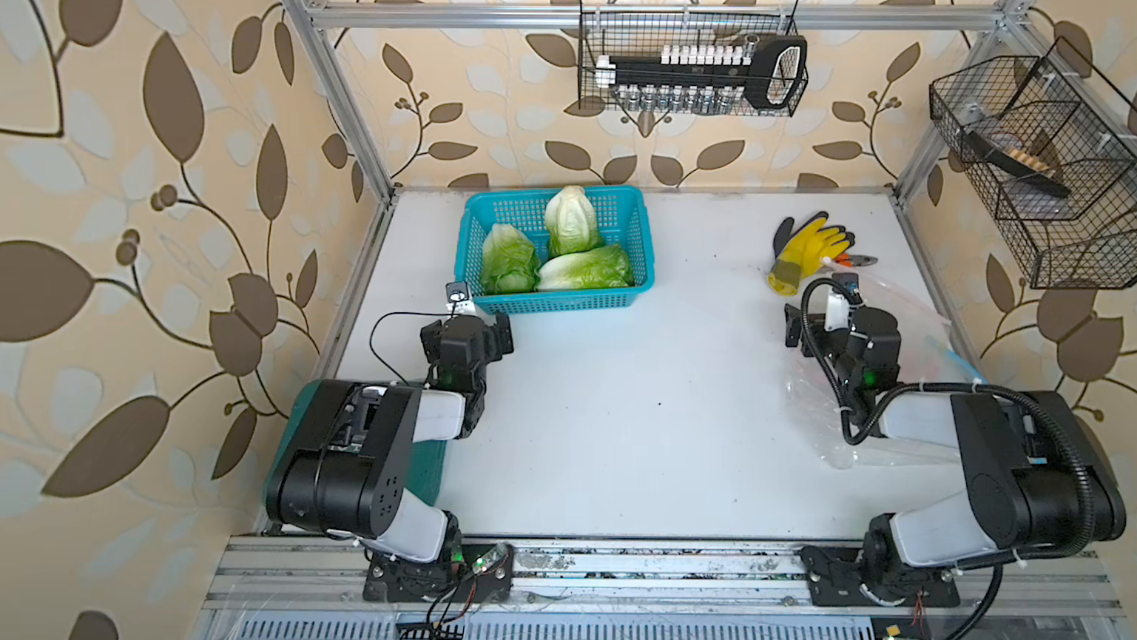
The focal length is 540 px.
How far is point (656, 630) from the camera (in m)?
0.714
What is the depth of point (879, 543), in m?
0.666
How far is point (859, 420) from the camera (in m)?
0.704
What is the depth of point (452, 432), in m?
0.663
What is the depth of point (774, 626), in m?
0.716
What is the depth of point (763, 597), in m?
0.740
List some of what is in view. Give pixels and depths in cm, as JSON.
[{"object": "aluminium base rail", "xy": [656, 598], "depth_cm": 74.7}]
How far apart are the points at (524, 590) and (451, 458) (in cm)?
22.6
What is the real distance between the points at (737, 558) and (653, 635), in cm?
15.3
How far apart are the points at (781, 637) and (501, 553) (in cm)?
38.8
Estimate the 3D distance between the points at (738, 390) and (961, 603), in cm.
39.4
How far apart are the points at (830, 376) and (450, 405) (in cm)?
49.3
